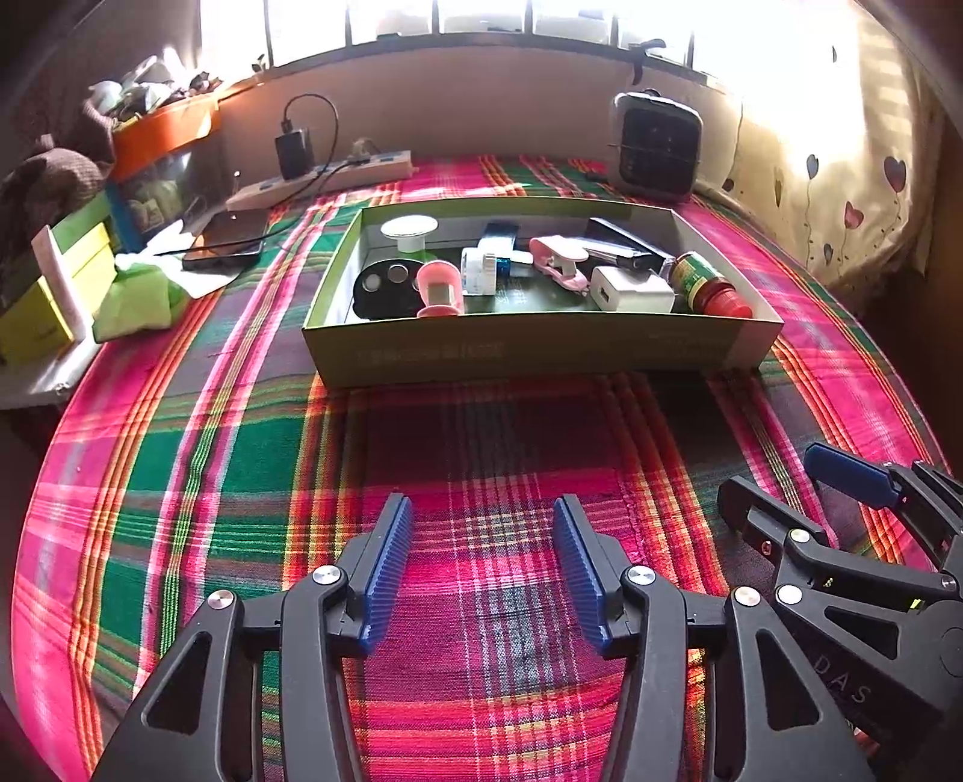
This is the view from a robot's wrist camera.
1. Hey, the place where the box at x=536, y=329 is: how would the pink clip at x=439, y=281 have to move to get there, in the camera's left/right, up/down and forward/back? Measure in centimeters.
Right by 3.9 cm, down by 2.0 cm, forward by 0.2 cm
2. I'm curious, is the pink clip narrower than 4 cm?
Yes
